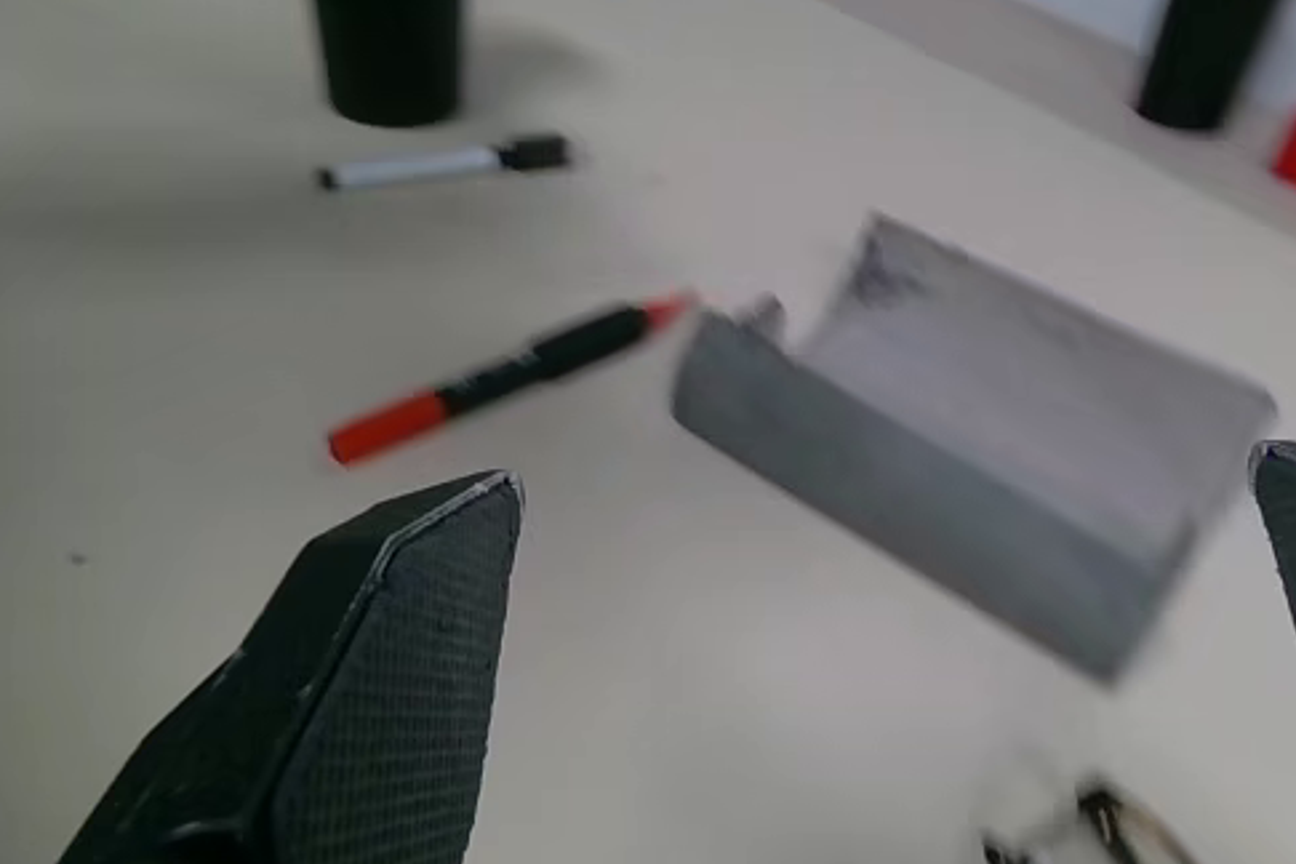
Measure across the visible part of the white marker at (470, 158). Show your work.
Physical size: about 10.4 cm
Opposite edges: (317, 174), (572, 149)
Apparent size = sqrt((572 - 317)^2 + (174 - 149)^2) = 256 px
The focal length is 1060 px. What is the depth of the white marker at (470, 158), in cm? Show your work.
Distance = focal length * physical size / apparent size = 1060 * 10.4 / 256 = 43.1 cm
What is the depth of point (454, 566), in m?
0.084
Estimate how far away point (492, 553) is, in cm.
9.2
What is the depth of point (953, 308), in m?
0.369
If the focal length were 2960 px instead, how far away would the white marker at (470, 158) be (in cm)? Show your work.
Distance = focal length * physical size / apparent size = 2960 * 10.4 / 256 = 120.2 cm
